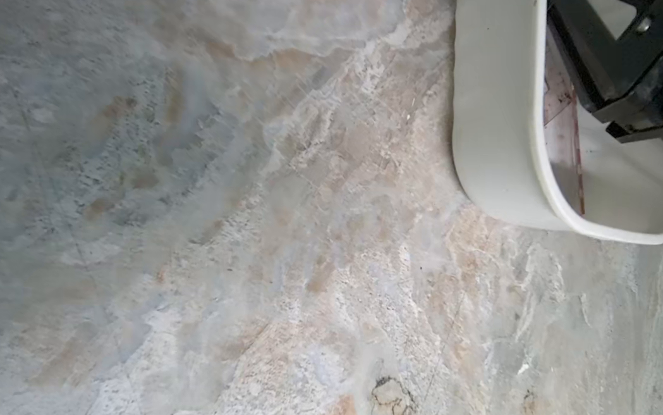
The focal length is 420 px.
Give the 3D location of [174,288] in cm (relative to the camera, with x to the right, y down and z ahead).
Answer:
(-6.0, 3.0, 16.8)

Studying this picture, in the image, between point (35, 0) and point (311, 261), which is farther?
point (311, 261)

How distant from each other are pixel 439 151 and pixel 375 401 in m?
0.131

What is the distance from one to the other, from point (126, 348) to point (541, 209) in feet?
0.607

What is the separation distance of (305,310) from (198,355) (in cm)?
4.8

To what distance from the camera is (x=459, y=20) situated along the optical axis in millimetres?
243

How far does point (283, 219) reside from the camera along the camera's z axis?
0.191m

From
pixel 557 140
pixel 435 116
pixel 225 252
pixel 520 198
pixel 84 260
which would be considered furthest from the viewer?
pixel 557 140

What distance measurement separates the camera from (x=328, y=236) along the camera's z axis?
0.201 meters

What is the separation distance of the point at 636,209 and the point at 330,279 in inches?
8.32

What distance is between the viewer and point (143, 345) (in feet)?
0.527

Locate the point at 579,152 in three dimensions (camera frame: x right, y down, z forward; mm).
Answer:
(186, -38, 307)

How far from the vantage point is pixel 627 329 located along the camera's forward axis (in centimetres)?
33.0

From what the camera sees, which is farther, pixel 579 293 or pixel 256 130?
pixel 579 293

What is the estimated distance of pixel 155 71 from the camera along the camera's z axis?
0.569 ft

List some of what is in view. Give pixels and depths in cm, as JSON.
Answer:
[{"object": "box", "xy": [495, 59], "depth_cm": 20.7}]

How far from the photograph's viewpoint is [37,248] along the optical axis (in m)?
0.150

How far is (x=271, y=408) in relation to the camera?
0.592 feet
